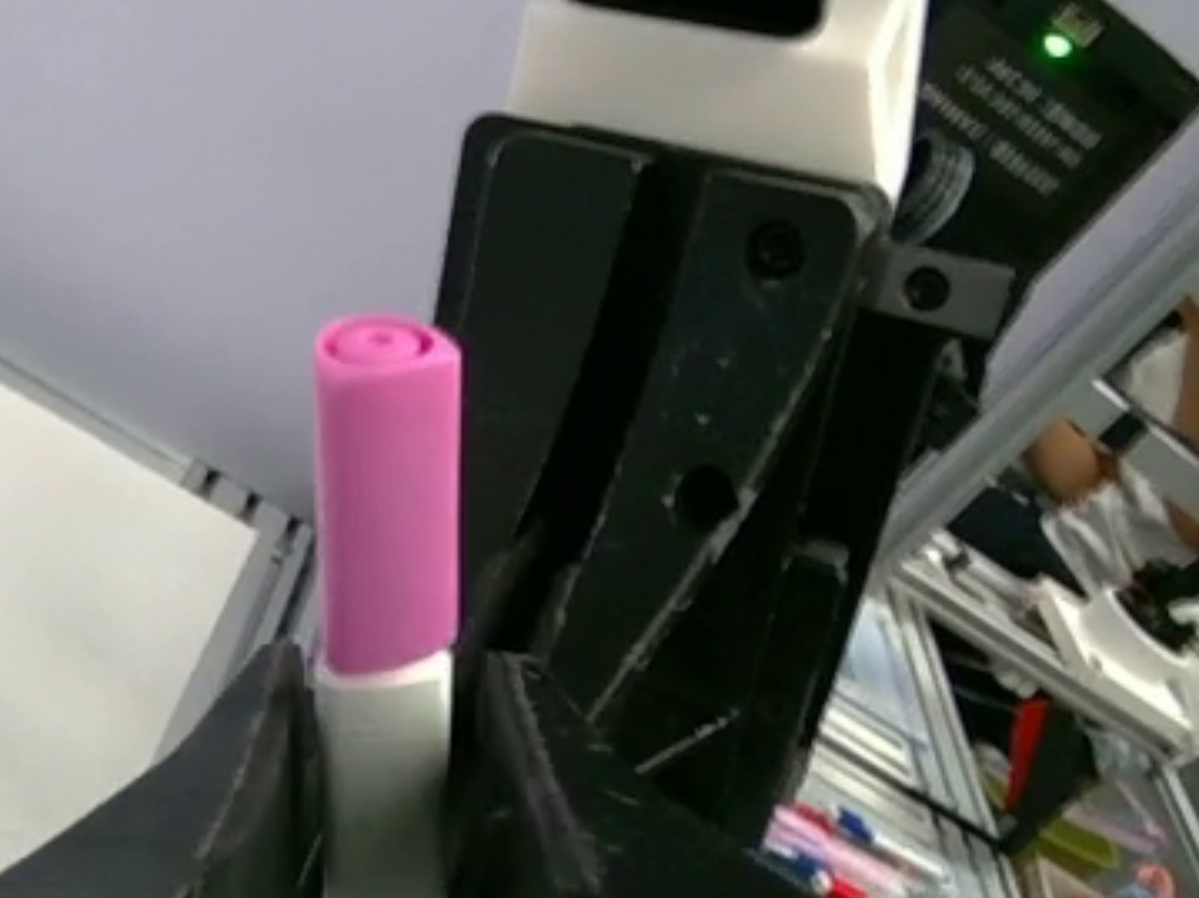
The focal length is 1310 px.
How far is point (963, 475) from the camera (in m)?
0.788
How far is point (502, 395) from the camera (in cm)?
17.3
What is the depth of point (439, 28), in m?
0.712
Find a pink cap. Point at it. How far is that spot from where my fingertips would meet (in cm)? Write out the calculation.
Where the fingertips would meet: at (409, 692), depth ≈ 14.9 cm
Pink cap: at (389, 375), depth ≈ 10.3 cm
Ahead = object depth − fingertip depth = 10.3 − 14.9 = -4.6 cm
Right of the fingertips ≈ -0.1 cm
Down from the fingertips ≈ -3.1 cm
Distance = √(ahead² + right² + down²) = √((-4.6)² + (-0.1)² + (-3.1)²) = 5.5 cm
